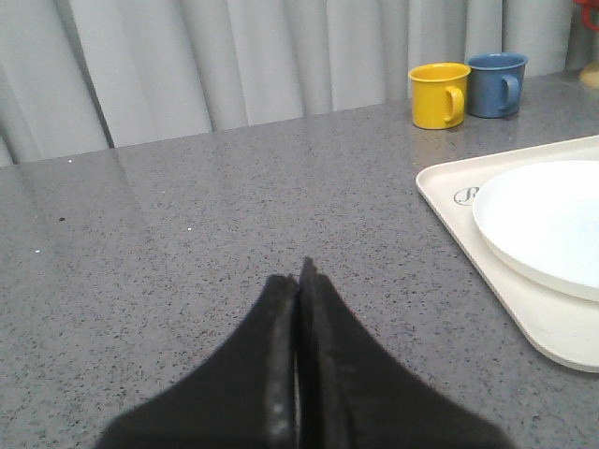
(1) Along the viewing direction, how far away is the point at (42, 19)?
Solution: Somewhere near 24.2 in.
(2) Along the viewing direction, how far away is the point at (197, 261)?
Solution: Somewhere near 16.5 in.
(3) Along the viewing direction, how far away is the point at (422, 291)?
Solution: Somewhere near 13.6 in.
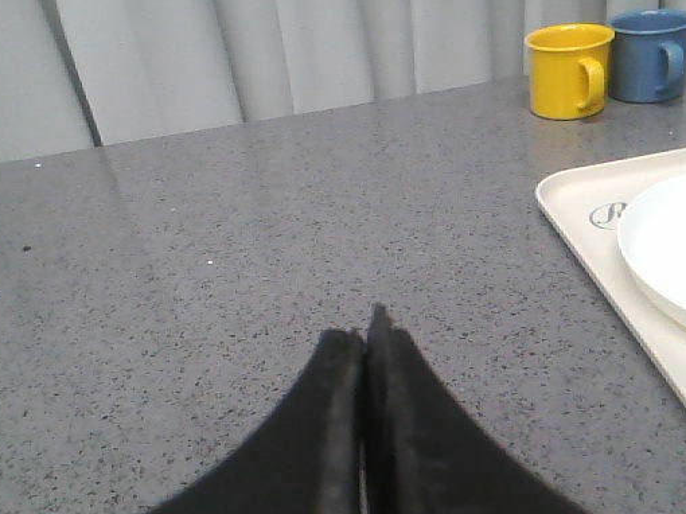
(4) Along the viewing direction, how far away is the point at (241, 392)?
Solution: Somewhere near 14.1 in.
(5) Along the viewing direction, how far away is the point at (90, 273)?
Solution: Somewhere near 19.2 in.
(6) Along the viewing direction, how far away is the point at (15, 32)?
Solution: Somewhere near 25.5 in.
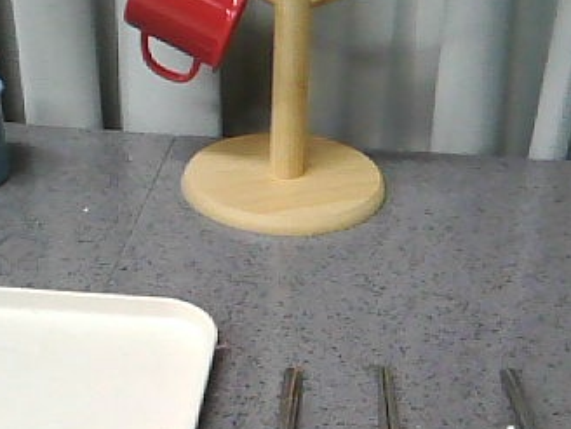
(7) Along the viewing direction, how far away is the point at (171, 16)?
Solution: Somewhere near 22.2 in.
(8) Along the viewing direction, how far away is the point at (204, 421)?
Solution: Somewhere near 16.3 in.
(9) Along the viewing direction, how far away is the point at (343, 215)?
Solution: Somewhere near 23.2 in.
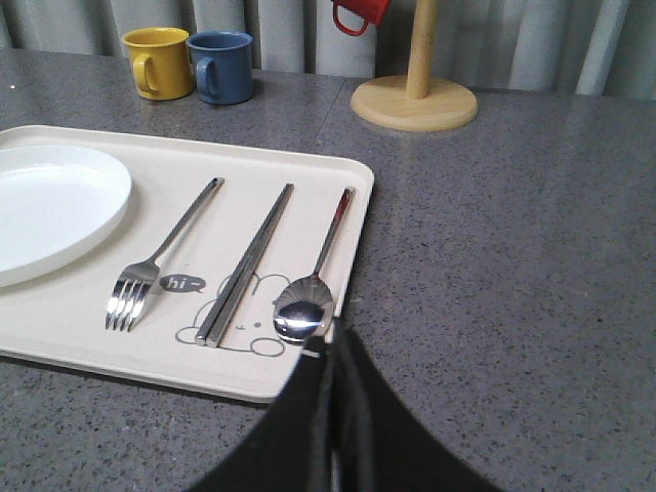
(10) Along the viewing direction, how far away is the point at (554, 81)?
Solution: Somewhere near 25.7 in.
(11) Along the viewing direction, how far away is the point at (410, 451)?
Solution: Somewhere near 2.7 in.
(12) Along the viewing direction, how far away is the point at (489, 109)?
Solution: Somewhere near 23.7 in.
